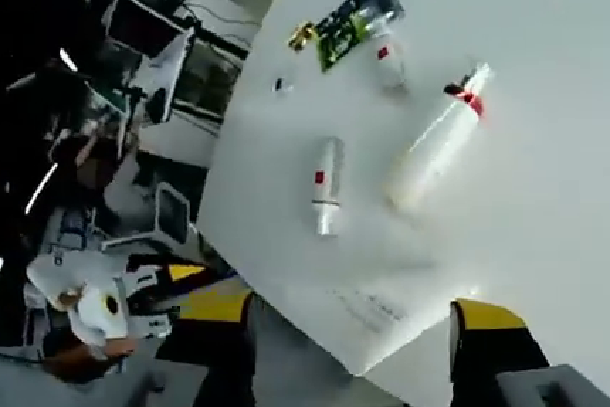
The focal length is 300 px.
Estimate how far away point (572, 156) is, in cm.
20.9
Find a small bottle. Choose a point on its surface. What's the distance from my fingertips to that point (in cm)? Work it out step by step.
Where the fingertips would meet: at (374, 284), depth ≈ 12.8 cm
Small bottle: at (433, 153), depth ≈ 26.2 cm
Ahead = object depth − fingertip depth = 26.2 − 12.8 = 13.4 cm
Right of the fingertips ≈ 6.4 cm
Down from the fingertips ≈ -6.3 cm
Distance = √(ahead² + right² + down²) = √(13.4² + 6.4² + (-6.3)²) = 16.1 cm
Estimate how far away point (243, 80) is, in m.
0.641
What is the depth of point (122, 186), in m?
1.403
